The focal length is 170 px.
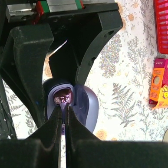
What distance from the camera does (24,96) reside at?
0.532 ft

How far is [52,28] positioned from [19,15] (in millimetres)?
26

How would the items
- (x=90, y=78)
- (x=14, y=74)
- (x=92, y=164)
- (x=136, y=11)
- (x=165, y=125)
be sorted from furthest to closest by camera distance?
1. (x=165, y=125)
2. (x=136, y=11)
3. (x=90, y=78)
4. (x=14, y=74)
5. (x=92, y=164)

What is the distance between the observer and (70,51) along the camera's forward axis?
15.3cm

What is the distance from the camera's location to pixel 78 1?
0.107 meters

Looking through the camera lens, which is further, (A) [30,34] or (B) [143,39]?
(B) [143,39]

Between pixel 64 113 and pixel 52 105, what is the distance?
0.028 metres

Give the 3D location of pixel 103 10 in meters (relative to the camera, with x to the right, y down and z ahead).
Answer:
(0.012, -0.049, 0.116)

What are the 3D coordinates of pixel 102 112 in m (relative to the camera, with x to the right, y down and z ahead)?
(0.053, 0.085, 0.513)

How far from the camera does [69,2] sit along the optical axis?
0.338 feet

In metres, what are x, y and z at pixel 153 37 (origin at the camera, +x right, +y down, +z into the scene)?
(0.217, -0.145, 0.565)

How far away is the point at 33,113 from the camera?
0.542 feet

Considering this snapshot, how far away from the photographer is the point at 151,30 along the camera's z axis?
1.823ft

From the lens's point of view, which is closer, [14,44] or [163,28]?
[14,44]

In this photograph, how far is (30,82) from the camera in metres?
0.125

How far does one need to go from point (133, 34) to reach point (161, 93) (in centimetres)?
20.4

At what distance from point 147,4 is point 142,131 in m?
0.405

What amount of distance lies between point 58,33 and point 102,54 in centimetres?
36.8

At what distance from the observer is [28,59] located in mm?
103

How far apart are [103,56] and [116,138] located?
0.867 ft

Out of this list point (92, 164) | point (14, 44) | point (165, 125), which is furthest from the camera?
point (165, 125)

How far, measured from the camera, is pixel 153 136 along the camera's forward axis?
0.632 metres

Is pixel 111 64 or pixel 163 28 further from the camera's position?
pixel 163 28
